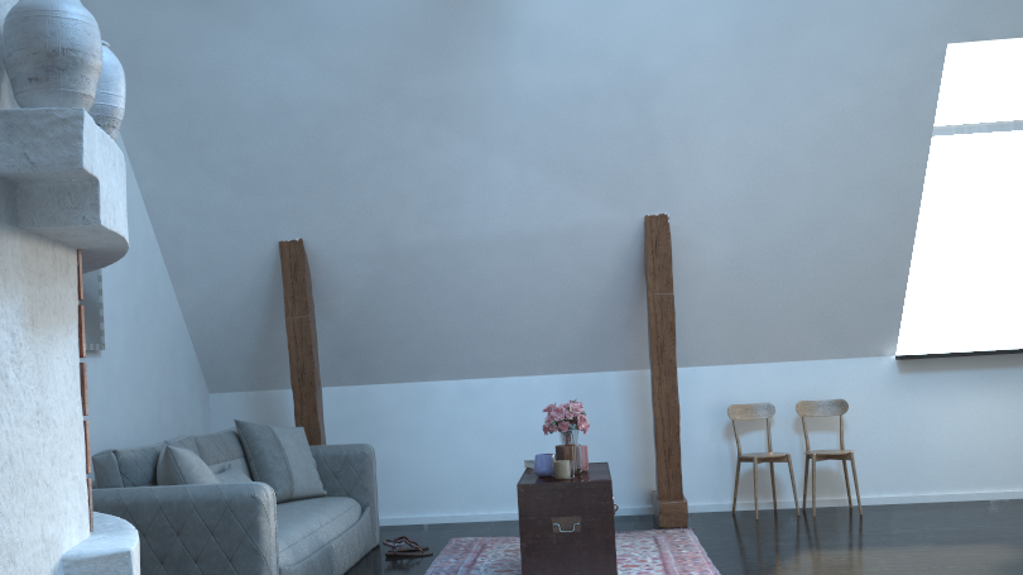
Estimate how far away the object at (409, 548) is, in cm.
623.6
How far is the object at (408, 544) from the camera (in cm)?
639.5
